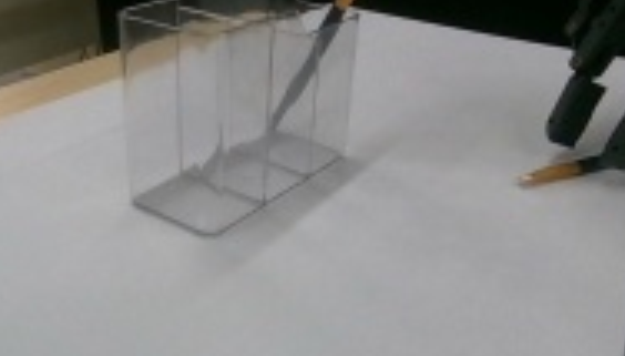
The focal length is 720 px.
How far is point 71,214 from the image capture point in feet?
1.169

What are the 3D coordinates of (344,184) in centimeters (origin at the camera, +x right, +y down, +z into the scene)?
(1.6, 0.4, 40.5)

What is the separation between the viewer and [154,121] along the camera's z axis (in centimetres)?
33.9

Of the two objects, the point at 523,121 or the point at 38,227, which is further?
the point at 523,121

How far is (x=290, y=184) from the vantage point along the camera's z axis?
394 mm

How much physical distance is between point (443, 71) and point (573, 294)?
11.34 inches

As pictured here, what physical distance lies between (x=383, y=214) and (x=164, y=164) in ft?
0.379

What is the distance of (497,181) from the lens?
42.2 cm

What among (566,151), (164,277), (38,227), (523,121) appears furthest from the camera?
(523,121)

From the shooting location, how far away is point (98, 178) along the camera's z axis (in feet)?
1.286

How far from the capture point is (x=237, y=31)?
31.1 cm

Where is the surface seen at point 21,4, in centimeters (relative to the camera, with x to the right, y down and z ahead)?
(-74.8, -44.7, 177.7)

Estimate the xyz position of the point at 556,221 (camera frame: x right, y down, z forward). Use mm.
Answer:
(121, 22, 385)

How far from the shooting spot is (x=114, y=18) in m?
1.577

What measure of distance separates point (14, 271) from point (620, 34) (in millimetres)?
341

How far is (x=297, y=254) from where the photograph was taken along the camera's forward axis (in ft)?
1.115

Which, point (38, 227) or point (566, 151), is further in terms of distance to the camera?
point (566, 151)

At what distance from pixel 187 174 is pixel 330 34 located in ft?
0.345

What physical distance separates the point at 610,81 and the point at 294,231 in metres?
0.329

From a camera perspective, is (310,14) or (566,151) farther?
(566,151)

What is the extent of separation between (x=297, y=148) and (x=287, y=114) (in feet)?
0.084

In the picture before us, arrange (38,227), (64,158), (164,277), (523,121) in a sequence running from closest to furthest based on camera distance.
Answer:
(164,277) < (38,227) < (64,158) < (523,121)

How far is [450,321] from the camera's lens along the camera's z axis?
0.997 feet
